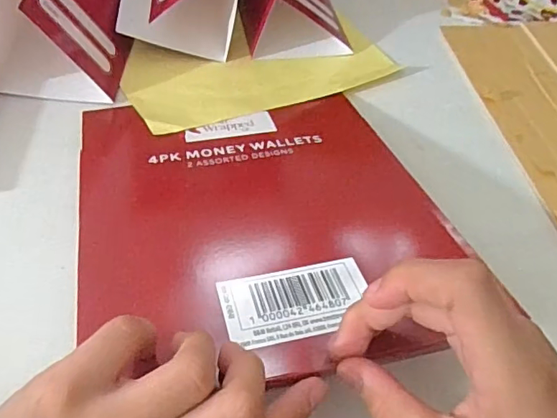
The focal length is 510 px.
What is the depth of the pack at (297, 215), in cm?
28.5
